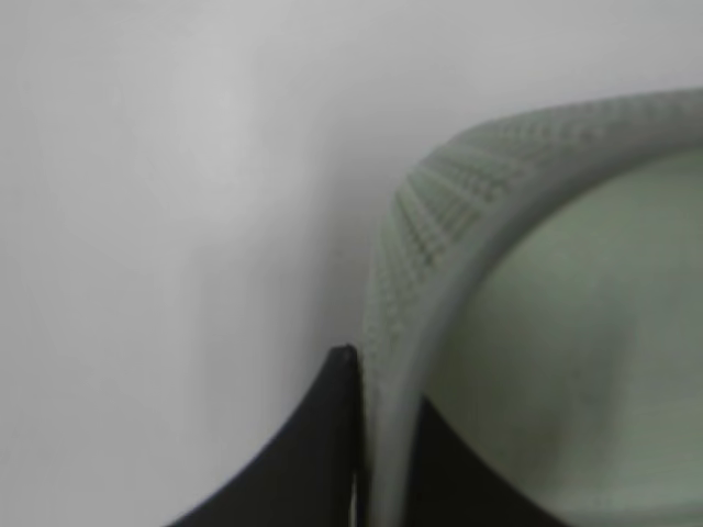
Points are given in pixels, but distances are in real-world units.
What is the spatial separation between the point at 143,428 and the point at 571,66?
236mm

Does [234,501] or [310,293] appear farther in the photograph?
[310,293]

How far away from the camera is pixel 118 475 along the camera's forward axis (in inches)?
9.73

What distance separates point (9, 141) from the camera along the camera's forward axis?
0.711ft

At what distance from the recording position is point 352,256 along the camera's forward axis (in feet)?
0.74

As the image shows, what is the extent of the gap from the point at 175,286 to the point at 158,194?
0.04 meters

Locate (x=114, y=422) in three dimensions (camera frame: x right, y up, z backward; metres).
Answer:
(-0.107, -0.077, -0.242)

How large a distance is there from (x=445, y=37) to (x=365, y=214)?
0.07 metres

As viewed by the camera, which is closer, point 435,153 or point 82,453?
point 435,153

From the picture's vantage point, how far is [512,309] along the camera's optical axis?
18.8 centimetres

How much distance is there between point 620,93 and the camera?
0.21m

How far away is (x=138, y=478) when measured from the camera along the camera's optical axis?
9.74 inches

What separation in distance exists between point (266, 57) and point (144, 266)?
0.10 m

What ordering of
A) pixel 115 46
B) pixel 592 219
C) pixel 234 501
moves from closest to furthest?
pixel 234 501 < pixel 592 219 < pixel 115 46

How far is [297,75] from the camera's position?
21.3 centimetres

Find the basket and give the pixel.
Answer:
(439, 219)

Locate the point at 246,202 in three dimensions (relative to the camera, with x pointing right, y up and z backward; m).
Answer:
(-0.045, 0.019, -0.222)

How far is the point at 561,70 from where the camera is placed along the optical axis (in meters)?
0.21
